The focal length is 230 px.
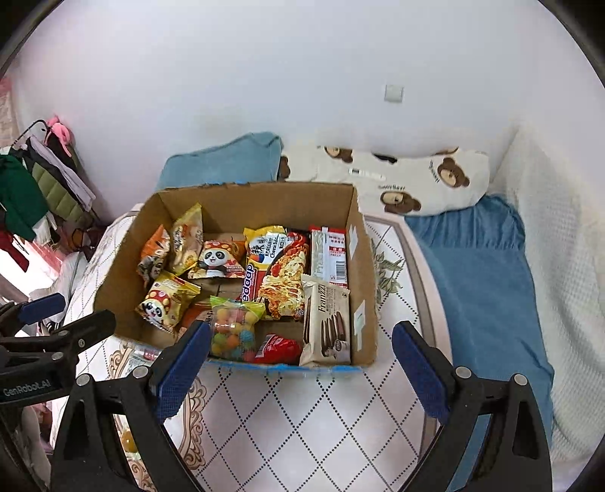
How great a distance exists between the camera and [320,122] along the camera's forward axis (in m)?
0.90

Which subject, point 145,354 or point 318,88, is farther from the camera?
point 318,88

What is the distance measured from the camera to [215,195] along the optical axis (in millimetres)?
330

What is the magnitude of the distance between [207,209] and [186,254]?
0.275 feet

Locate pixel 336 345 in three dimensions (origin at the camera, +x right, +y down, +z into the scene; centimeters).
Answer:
(3.8, 10.0, 25.1)

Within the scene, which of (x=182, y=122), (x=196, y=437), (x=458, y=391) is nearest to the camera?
(x=458, y=391)

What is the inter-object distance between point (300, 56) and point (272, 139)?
0.41 meters

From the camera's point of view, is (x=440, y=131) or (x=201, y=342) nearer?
(x=201, y=342)

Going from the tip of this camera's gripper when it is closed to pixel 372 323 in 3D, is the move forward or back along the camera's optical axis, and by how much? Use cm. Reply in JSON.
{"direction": "forward", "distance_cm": 7.7}

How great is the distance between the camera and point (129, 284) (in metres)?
0.26

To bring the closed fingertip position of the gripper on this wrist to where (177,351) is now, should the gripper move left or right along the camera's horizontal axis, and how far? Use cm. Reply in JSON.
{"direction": "left", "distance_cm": 5.1}

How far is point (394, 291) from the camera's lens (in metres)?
0.33

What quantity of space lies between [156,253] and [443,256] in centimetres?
84.1

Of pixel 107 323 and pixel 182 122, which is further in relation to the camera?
pixel 182 122

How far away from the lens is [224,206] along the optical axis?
34.6 cm

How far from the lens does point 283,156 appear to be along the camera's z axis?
961mm

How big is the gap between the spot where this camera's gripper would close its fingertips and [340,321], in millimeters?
152

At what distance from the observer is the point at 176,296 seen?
27.8 centimetres

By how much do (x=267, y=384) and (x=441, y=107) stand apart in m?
1.11

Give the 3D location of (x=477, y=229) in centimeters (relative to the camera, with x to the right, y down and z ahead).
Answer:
(71.3, -11.2, 76.7)

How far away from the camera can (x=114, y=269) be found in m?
0.24

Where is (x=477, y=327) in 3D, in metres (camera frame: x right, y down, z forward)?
(0.552, 0.225, 0.568)

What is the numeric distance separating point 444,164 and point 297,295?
35.60 inches

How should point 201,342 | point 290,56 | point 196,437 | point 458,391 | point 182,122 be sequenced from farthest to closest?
point 182,122
point 290,56
point 196,437
point 201,342
point 458,391

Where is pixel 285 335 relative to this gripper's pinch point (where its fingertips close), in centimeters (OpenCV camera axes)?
(-2.3, 6.4, 15.8)

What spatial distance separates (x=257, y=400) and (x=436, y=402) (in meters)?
0.24

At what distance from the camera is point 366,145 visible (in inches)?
37.66
